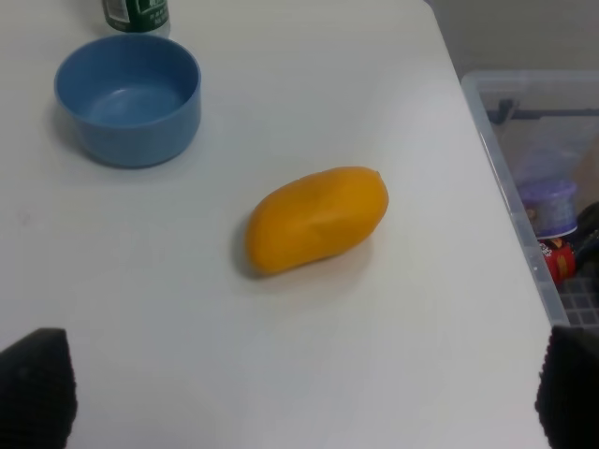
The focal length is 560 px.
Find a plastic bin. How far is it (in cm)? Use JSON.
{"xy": [524, 123], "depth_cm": 62.3}
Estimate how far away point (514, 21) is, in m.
0.678
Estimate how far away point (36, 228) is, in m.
0.438
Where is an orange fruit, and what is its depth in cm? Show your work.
Position in the image: (316, 218)
Opposite edges: (245, 239), (388, 195)
Size in the image = √((388 - 245)² + (239 - 195)²) = 150 px
Real size ≈ 11.4 cm
Distance = focal length · real size / size in the image = 560 · 11.4 / 150 = 42.6 cm
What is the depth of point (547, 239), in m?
0.655
